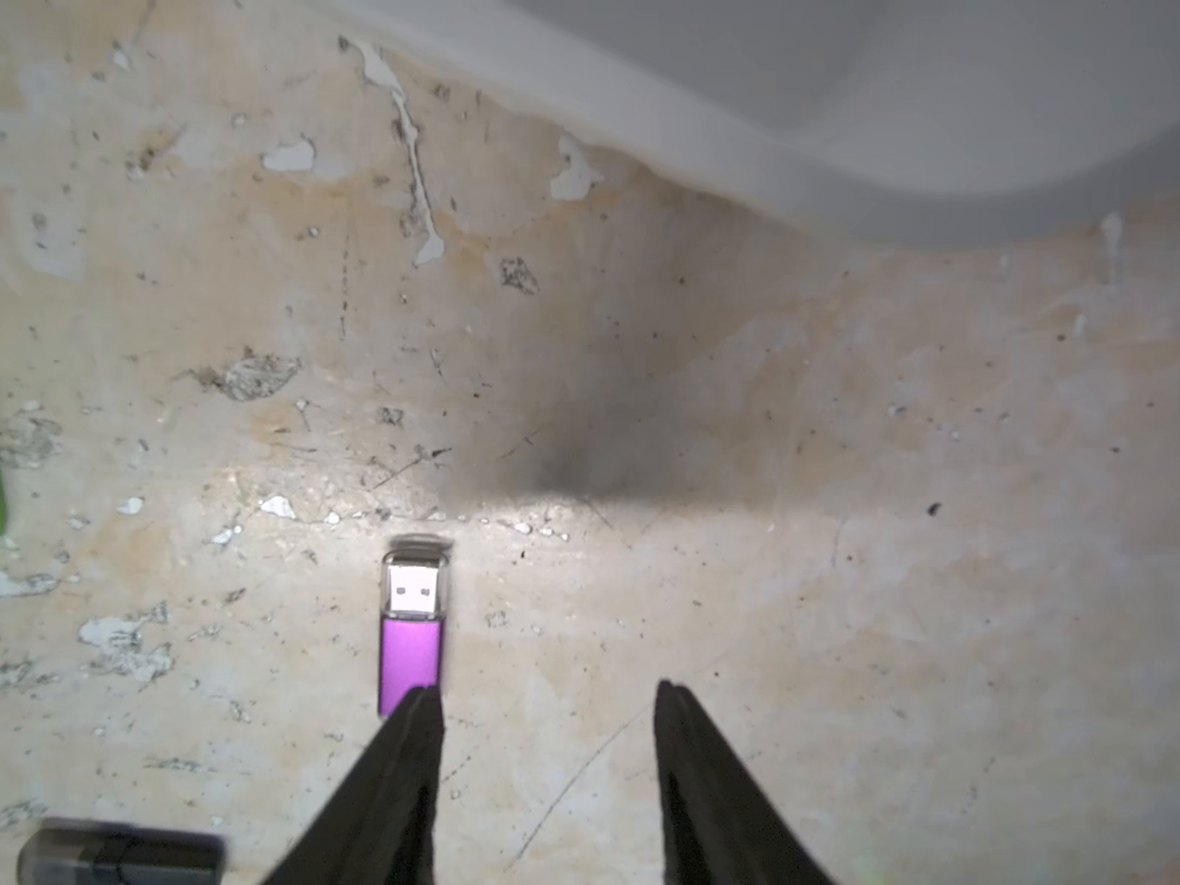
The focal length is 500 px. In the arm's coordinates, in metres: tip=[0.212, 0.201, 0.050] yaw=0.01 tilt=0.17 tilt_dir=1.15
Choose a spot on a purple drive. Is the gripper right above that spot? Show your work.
Purple drive: pixel (416, 566)
Going straight down, the gripper lands at: (520, 578)
Offset right in the image ~ -0.027 m
Offset up in the image ~ 0.009 m
Image right, in the arm's axes = (cos(yaw), sin(yaw)) = (cos(0.01), sin(0.01)) = (1.000, 0.010)
Image up, in the arm's axes = (-sin(yaw), cos(yaw)) = (-0.010, 1.000)
Move = offset right * image right + offset up * image up = -0.027 * (1.000, 0.010) + 0.009 * (-0.010, 1.000) = (-0.027, 0.009) m
Target = tip + move = (0.212, 0.201) + (-0.027, 0.009) = (0.185, 0.210) m
Length of the move = sqrt((-0.027)**2 + 0.009**2) = 0.028 m
Lined up (within 0.02 m)? 0.028 >= 0.02, so no
